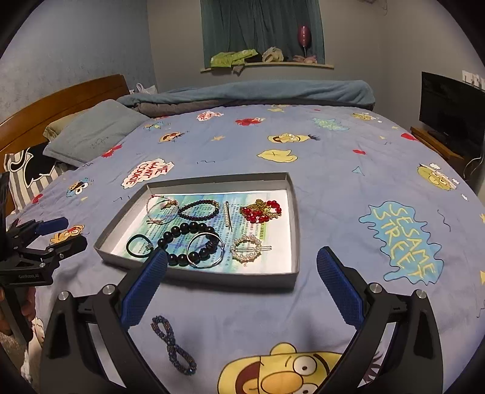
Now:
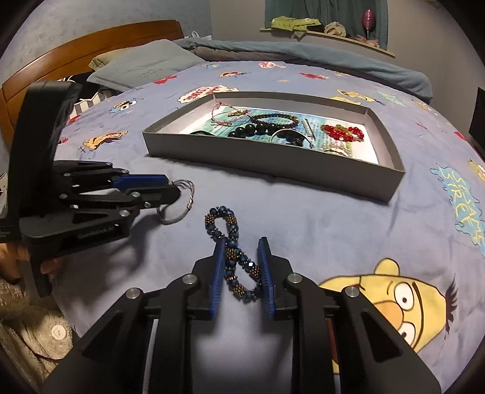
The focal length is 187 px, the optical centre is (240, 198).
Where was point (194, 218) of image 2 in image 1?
[144, 324]
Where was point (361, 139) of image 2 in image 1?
[278, 214]
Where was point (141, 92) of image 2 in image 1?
[91, 169]
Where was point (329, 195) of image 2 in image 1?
[234, 298]
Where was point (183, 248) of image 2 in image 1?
[143, 343]
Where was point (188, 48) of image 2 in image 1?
[132, 106]
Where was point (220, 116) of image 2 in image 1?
[154, 210]
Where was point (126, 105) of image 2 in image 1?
[80, 188]
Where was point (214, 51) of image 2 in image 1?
[157, 107]
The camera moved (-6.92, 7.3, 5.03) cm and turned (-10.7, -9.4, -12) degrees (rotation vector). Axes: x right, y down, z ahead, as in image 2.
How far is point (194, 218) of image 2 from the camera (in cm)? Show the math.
Match in image 1: (144, 324)
Lens distortion: too large to triangulate
Estimated depth: about 15.2 cm
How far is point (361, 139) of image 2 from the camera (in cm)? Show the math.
Match in image 1: (278, 214)
Lens distortion: too large to triangulate
Estimated depth: about 21.2 cm
